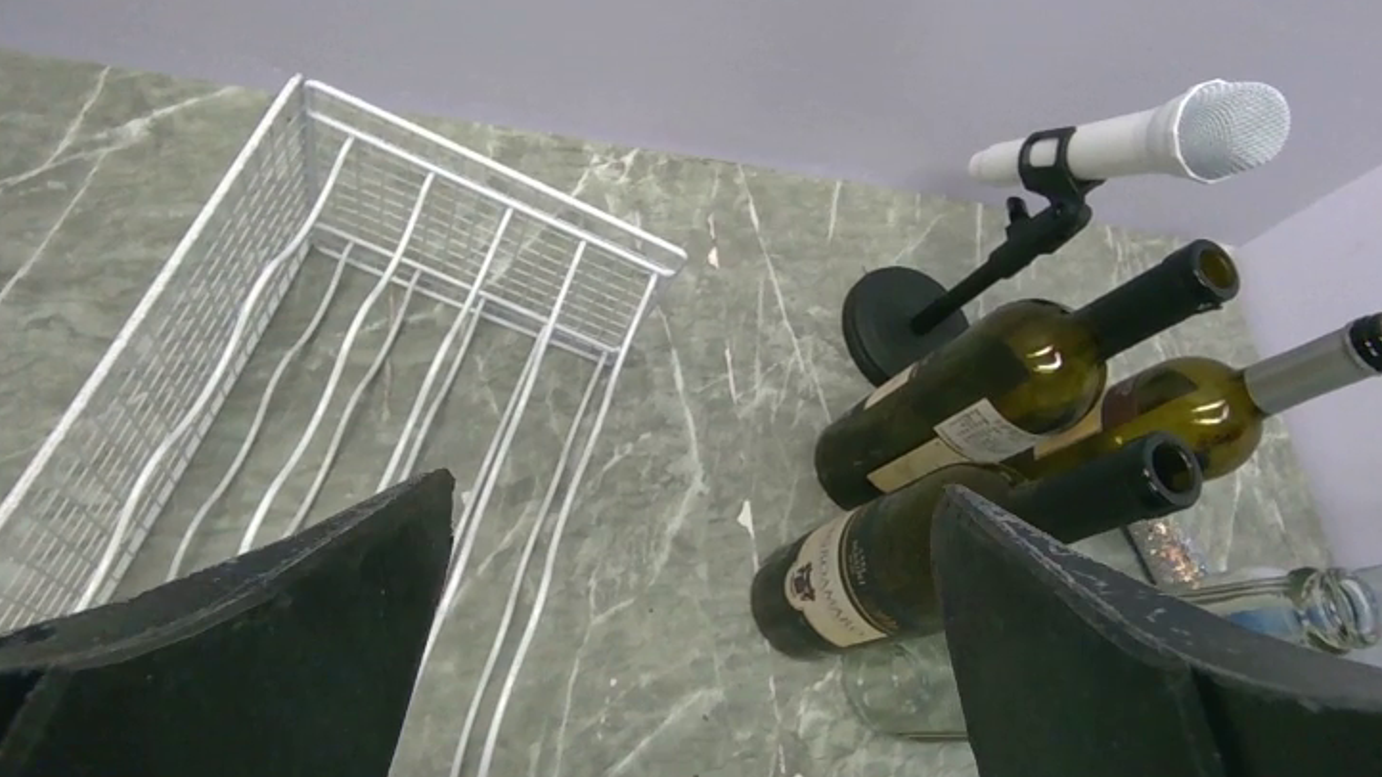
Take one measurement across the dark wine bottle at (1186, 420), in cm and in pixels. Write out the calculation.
True size ~ 17.3 cm
Endpoints: (1009, 460), (1356, 382)
Apparent size = sqrt((1356 - 1009)**2 + (460 - 382)**2) = 356 px
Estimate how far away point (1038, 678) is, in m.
0.106
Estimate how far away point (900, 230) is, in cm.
70.5
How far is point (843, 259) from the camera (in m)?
0.667
